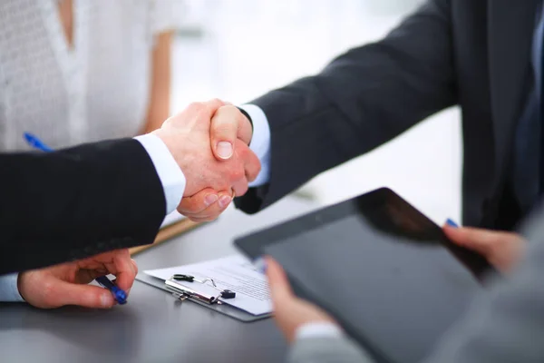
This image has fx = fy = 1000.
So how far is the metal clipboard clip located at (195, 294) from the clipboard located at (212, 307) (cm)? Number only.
3.4
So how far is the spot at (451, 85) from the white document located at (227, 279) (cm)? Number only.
61.7
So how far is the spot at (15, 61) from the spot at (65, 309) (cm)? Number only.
76.9
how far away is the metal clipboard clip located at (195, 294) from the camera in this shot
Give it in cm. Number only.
126.3
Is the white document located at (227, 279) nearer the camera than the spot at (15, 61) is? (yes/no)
yes
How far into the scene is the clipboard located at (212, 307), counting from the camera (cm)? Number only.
124.1
